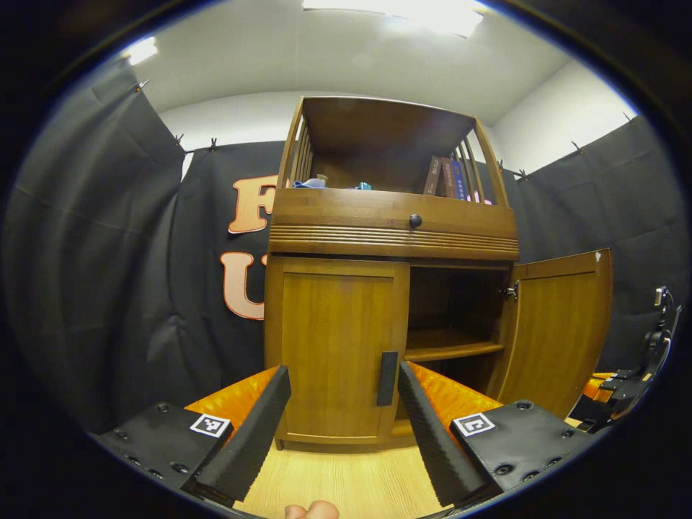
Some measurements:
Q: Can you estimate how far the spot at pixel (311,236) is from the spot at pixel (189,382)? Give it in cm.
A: 104.9 centimeters
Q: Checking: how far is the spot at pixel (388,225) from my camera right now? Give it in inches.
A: 17.0 inches
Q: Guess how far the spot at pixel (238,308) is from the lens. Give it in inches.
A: 35.1 inches
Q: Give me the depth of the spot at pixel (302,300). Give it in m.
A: 0.423 meters
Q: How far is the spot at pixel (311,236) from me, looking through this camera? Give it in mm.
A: 426 millimeters
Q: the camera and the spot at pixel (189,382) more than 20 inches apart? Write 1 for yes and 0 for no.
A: 1
